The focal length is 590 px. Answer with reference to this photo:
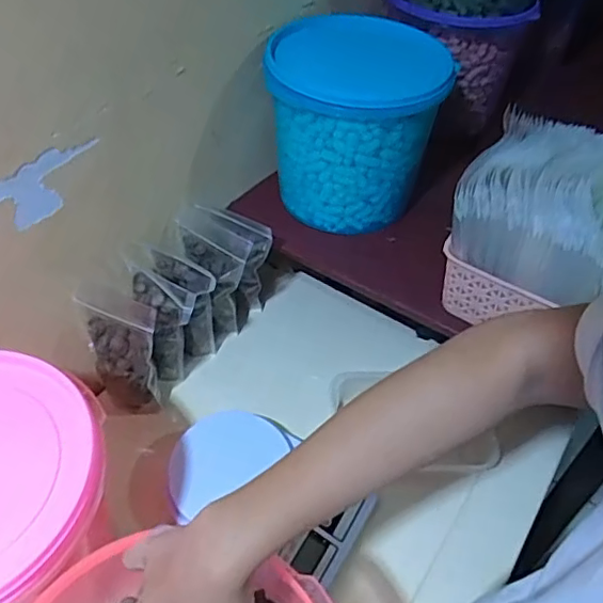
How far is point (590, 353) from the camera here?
29.3cm

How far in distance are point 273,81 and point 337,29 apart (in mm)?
140

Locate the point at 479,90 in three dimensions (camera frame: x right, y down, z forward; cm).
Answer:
(25.1, -29.7, 83.2)

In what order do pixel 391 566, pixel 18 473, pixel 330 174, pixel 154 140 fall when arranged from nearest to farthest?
1. pixel 18 473
2. pixel 391 566
3. pixel 330 174
4. pixel 154 140

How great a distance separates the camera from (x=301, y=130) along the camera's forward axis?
65.1 centimetres

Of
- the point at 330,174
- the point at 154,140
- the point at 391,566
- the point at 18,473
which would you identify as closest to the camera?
the point at 18,473

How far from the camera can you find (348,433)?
1.083 feet

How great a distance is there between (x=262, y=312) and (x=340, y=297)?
0.112 m

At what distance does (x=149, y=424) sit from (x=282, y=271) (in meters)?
0.281

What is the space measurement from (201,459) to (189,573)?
27.8cm

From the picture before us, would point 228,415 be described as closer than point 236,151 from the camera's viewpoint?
Yes

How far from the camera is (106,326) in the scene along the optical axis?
0.596 meters

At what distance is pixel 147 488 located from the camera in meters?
0.688

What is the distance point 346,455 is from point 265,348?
17.16 inches

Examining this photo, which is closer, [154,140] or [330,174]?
[330,174]

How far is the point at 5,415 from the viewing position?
453mm

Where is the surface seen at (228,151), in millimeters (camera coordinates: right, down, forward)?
(-92, -191, 748)

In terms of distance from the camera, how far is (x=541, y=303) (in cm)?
56.2

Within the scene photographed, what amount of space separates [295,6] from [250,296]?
1.387ft

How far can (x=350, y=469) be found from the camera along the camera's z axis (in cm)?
32.2

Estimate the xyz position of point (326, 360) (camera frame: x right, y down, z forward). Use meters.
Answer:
(0.031, 0.075, 0.759)

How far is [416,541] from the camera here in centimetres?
58.4

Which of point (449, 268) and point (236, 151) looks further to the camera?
point (236, 151)
